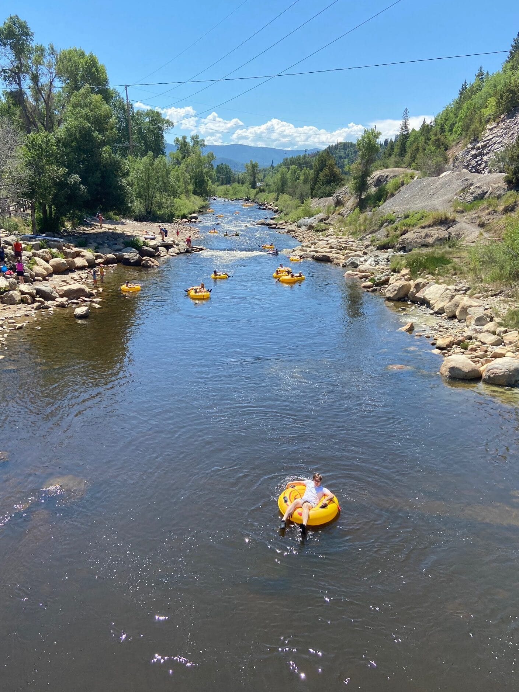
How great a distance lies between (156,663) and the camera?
7331 mm

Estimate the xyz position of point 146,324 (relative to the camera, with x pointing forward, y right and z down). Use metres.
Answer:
(24.53, -5.78, -1.12)

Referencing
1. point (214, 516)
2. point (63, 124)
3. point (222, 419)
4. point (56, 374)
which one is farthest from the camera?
point (63, 124)

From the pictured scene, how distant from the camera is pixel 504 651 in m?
7.72

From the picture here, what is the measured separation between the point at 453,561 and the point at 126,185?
4202 cm

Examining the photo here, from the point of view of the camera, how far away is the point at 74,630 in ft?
25.7

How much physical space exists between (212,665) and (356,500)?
5.01 meters

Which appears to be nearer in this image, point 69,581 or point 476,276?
point 69,581

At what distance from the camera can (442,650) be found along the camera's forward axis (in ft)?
25.3

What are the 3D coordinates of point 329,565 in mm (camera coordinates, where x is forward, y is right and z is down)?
(9299, 1348, 4209)

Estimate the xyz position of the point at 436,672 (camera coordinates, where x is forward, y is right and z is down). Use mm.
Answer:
(7338, 2659, 4917)

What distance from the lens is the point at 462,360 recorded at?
17547mm

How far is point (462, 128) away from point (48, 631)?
7429 centimetres

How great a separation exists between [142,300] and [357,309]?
1283 cm

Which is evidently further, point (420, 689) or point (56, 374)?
point (56, 374)

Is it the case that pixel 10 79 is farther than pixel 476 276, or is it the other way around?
pixel 10 79

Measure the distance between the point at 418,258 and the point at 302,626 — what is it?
28477mm

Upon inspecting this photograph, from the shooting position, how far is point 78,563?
30.2 ft

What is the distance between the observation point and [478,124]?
54243mm

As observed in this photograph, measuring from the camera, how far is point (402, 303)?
29.0 meters

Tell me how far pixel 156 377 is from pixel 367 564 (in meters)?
10.7

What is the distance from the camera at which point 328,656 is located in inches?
297

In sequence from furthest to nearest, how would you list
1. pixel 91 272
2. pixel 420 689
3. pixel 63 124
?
pixel 63 124, pixel 91 272, pixel 420 689
